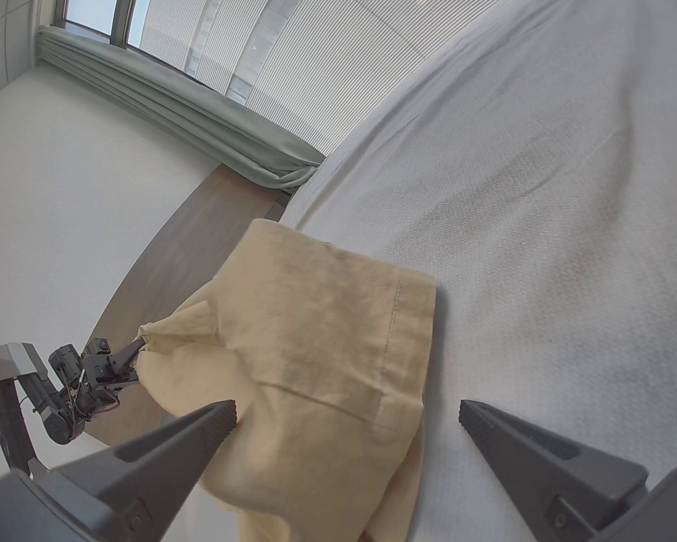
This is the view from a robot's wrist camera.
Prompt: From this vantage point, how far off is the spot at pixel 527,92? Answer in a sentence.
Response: The spot at pixel 527,92 has a depth from the camera of 13.8 centimeters.

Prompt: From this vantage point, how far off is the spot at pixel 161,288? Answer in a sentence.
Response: The spot at pixel 161,288 has a depth from the camera of 87.0 centimeters.

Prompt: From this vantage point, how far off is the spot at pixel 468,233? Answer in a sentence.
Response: The spot at pixel 468,233 has a depth from the camera of 13.2 centimeters.

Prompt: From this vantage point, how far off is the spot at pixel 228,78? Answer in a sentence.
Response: The spot at pixel 228,78 has a depth from the camera of 103.6 centimeters.

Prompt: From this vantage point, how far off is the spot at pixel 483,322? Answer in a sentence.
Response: The spot at pixel 483,322 has a depth from the camera of 9.7 centimeters.

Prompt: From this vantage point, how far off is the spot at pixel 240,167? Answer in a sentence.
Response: The spot at pixel 240,167 has a depth from the camera of 121.6 centimeters.

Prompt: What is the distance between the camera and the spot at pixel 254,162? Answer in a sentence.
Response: The camera sees the spot at pixel 254,162 at a depth of 120.3 centimeters.

